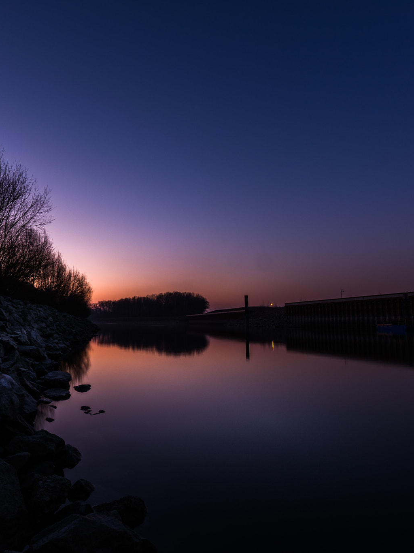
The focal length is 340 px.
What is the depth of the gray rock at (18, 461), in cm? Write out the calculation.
Edge pixels: (29, 453), (15, 469)
Actual size ~ 26.0 cm
Size in pixels = sqrt((29 - 15)**2 + (469 - 453)**2) = 21 px
Distance from the camera = focal length * actual size / size in pixels = 340 * 26.0 / 21 = 421.0 cm
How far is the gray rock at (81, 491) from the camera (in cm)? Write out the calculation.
Edge pixels: (88, 480), (71, 501)
Actual size ~ 30.0 cm
Size in pixels = sqrt((88 - 71)**2 + (501 - 480)**2) = 27 px
Distance from the camera = focal length * actual size / size in pixels = 340 * 30.0 / 27 = 377.8 cm
